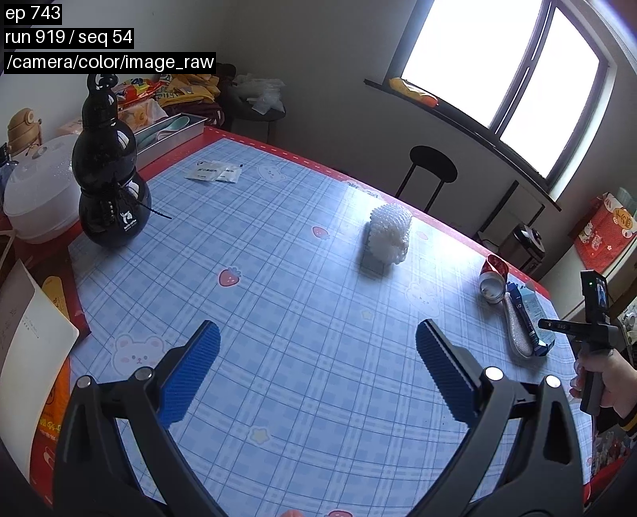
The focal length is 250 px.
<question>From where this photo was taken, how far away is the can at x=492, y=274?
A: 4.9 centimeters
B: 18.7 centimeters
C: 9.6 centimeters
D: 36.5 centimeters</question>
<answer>D: 36.5 centimeters</answer>
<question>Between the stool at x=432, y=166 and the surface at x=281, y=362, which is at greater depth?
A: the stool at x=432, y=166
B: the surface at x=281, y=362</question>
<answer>A: the stool at x=432, y=166</answer>
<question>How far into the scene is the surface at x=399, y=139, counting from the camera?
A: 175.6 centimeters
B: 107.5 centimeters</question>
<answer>B: 107.5 centimeters</answer>
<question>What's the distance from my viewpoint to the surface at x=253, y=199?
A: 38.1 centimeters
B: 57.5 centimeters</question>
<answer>A: 38.1 centimeters</answer>
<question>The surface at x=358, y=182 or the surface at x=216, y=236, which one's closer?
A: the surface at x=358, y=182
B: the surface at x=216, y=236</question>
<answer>B: the surface at x=216, y=236</answer>
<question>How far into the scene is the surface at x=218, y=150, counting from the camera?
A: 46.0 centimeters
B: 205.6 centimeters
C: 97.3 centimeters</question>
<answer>A: 46.0 centimeters</answer>
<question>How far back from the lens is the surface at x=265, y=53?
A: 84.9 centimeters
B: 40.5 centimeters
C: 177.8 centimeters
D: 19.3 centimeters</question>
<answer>A: 84.9 centimeters</answer>
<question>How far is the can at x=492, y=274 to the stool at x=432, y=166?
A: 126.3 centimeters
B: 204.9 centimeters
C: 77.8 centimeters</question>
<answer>C: 77.8 centimeters</answer>
